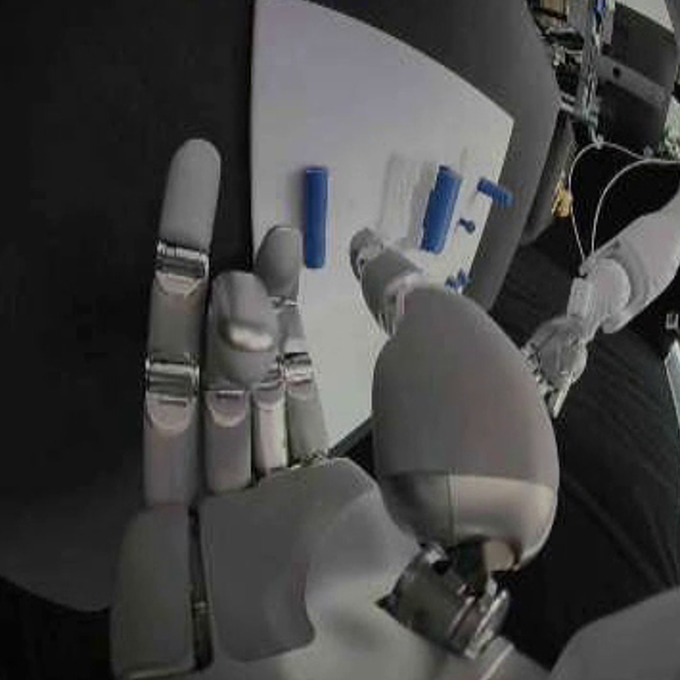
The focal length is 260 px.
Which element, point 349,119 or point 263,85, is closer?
point 263,85

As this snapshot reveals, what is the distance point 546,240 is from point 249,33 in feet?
10.259

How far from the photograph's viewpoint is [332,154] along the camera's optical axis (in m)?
0.136

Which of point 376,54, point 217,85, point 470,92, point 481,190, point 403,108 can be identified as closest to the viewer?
point 217,85

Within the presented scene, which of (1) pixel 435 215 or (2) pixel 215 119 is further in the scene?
(1) pixel 435 215

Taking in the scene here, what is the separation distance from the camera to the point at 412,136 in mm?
167

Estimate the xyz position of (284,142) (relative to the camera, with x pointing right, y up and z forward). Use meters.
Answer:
(-0.028, 0.081, 0.114)

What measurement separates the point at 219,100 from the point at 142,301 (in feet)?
0.292

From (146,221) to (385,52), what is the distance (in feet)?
0.514

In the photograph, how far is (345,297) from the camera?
212mm

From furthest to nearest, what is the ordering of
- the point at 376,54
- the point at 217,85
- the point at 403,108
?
the point at 403,108
the point at 376,54
the point at 217,85

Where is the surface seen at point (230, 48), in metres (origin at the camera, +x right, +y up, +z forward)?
(-0.047, 0.100, 0.076)

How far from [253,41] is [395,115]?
0.346 feet

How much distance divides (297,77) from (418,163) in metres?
0.123

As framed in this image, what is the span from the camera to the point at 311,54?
0.096m

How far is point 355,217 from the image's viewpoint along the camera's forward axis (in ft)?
0.569

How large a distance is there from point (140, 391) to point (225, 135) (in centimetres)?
12.9

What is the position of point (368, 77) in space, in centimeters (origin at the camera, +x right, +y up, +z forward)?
(1.9, 12.4, 12.1)

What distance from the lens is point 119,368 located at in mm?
116

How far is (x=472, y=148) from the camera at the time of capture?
0.735 feet

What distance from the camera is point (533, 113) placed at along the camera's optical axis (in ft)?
1.037

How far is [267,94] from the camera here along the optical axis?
0.095 metres

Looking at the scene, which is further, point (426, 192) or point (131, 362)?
point (426, 192)
